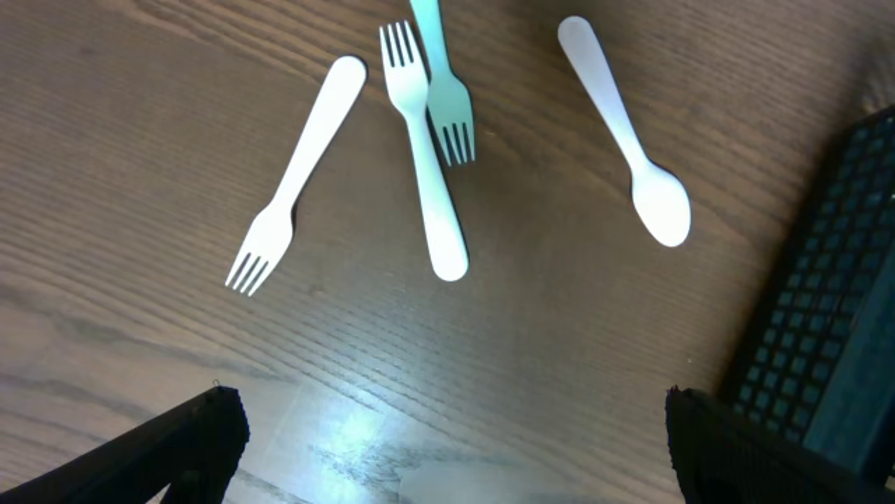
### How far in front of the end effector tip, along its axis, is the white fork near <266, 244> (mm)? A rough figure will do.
186

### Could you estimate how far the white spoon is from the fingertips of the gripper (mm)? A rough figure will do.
243

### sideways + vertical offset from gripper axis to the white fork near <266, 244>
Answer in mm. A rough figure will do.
left by 115 / down by 48

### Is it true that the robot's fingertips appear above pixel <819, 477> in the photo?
yes

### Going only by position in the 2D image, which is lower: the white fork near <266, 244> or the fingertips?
the fingertips

